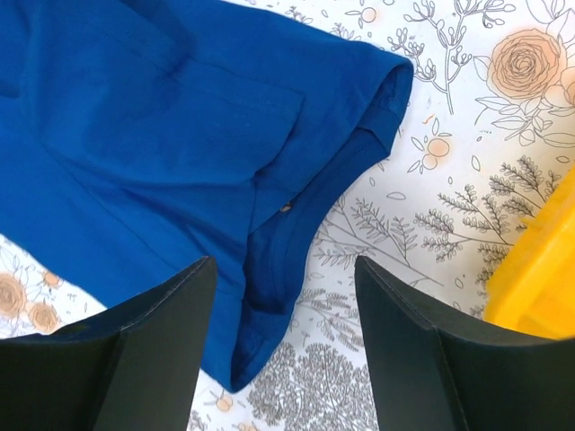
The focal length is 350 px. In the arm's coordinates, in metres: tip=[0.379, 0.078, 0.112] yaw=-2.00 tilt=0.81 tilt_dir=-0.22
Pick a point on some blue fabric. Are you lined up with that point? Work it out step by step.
Blue fabric: pixel (164, 123)
Spot straight below the gripper: (313, 237)
Gap right in the picture: about -0.101 m
Gap up in the picture: about 0.076 m
Picture right, in the arm's axes = (cos(yaw), sin(yaw)) = (cos(-2.00), sin(-2.00)) = (-0.416, -0.909)
Picture up, in the arm's axes = (-sin(yaw), cos(yaw)) = (0.909, -0.416)
Move = gap right * picture right + gap up * picture up = -0.101 * (-0.416, -0.909) + 0.076 * (0.909, -0.416) = (0.111, 0.060) m
Goal = tip + move = (0.379, 0.078) + (0.111, 0.060) = (0.490, 0.138) m
Length of the move = sqrt(0.111^2 + 0.060^2) = 0.126 m
Lined up (within 0.02 m)? 0.126 >= 0.02, so no
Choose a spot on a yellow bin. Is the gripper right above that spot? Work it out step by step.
Yellow bin: pixel (532, 286)
Spot straight below the gripper: (313, 237)
Gap right in the picture: about 0.109 m
Gap up in the picture: about -0.013 m
Picture right, in the arm's axes = (cos(yaw), sin(yaw)) = (cos(-2.00), sin(-2.00)) = (-0.416, -0.909)
Picture up, in the arm's axes = (-sin(yaw), cos(yaw)) = (0.909, -0.416)
Move = gap right * picture right + gap up * picture up = 0.109 * (-0.416, -0.909) + (-0.013) * (0.909, -0.416) = (-0.057, -0.094) m
Goal = tip + move = (0.379, 0.078) + (-0.057, -0.094) = (0.322, -0.016) m
Length of the move = sqrt((-0.057)^2 + (-0.094)^2) = 0.110 m
Lined up (within 0.02 m)? 0.110 >= 0.02, so no
